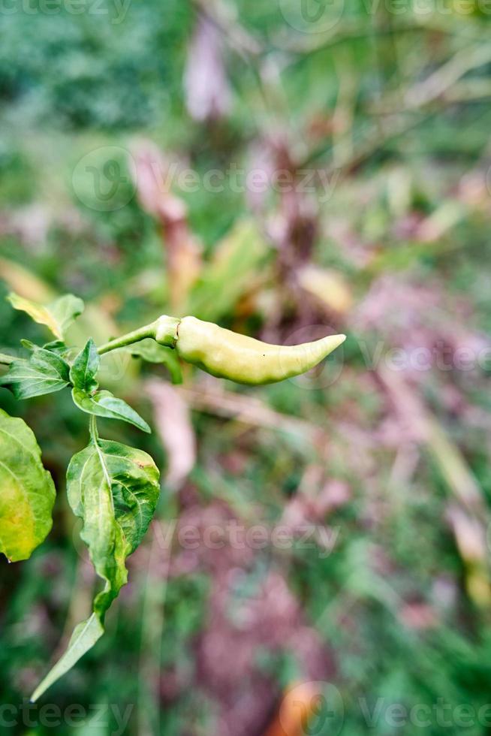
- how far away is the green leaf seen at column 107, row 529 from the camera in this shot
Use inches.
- The green leaf seen at column 107, row 529 sits about 5.8in away.
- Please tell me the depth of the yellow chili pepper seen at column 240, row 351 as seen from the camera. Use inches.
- Close to 6.3in.
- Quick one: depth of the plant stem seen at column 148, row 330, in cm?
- About 16.1cm from the camera.
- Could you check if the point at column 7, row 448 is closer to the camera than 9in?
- yes
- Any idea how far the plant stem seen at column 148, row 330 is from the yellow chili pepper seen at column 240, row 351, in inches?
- roughly 1.0in
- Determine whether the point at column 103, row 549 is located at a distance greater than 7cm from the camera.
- yes
